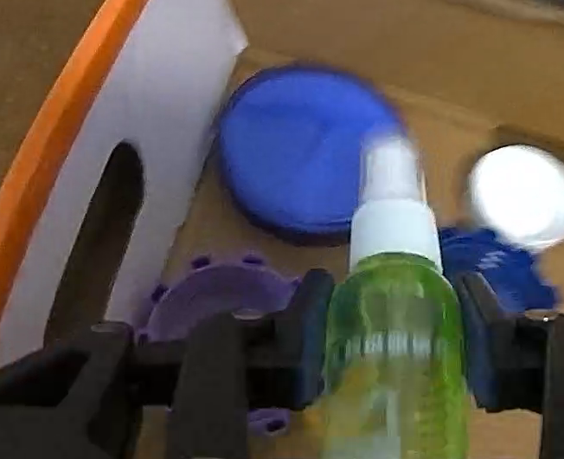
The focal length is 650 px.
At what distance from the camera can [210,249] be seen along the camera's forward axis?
0.204 m

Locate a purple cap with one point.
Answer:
(215, 299)

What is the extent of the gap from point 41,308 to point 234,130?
0.099 m

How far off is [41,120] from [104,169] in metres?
0.025

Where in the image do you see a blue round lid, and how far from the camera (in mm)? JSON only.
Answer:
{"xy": [306, 156], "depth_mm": 210}

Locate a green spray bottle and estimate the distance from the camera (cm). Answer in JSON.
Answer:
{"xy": [395, 371], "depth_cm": 12.1}

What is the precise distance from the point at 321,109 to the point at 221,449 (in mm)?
164

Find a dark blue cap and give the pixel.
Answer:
(501, 263)

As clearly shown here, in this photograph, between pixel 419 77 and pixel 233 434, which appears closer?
pixel 233 434

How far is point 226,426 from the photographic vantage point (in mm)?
76

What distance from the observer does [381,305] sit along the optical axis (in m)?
0.131

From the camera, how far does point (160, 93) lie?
180mm

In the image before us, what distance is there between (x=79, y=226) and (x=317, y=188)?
8.4 cm

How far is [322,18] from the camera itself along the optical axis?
0.216 metres

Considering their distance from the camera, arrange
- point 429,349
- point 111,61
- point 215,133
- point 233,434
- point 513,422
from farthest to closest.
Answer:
1. point 215,133
2. point 513,422
3. point 111,61
4. point 429,349
5. point 233,434

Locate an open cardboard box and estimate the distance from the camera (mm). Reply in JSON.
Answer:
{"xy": [400, 1], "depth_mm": 203}

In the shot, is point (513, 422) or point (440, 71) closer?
point (513, 422)

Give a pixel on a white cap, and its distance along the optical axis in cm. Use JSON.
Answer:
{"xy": [527, 196], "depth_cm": 21.5}

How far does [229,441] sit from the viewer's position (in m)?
0.073

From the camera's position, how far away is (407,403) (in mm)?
116

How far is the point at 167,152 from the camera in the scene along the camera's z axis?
18.8cm

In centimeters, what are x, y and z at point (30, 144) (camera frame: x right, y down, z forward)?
(-5.6, -1.7, 13.4)

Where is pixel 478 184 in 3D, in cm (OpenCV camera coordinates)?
(6.8, -1.5, 21.6)
